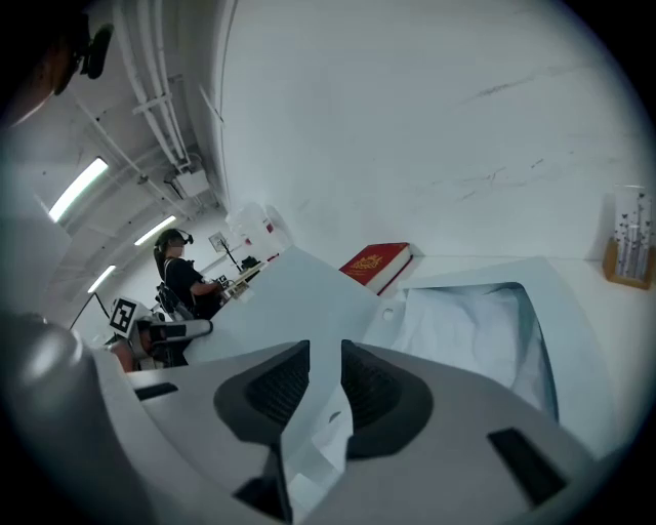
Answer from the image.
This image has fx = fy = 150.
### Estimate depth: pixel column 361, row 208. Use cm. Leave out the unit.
46.0

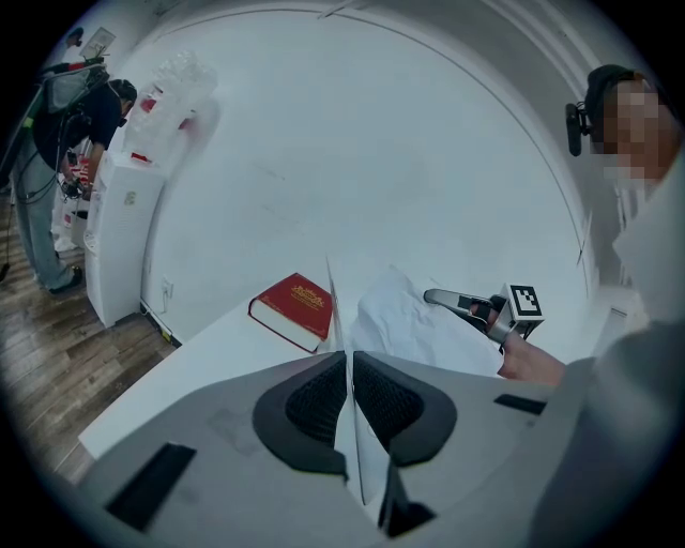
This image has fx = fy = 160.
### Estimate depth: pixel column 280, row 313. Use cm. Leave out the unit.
30.1

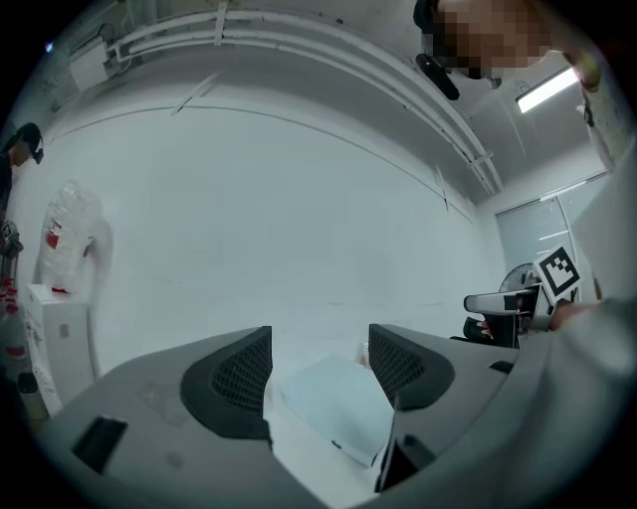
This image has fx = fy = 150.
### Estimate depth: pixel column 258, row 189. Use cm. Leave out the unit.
64.9

